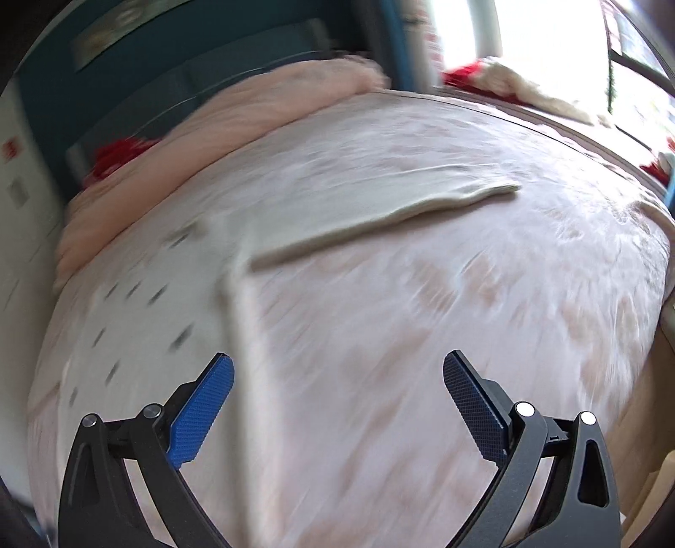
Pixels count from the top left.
<question>Give the pixel coordinates of the bedspread.</question>
<answer><464, 337></answer>
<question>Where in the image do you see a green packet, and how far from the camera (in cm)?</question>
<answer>Can't see any green packet.</answer>
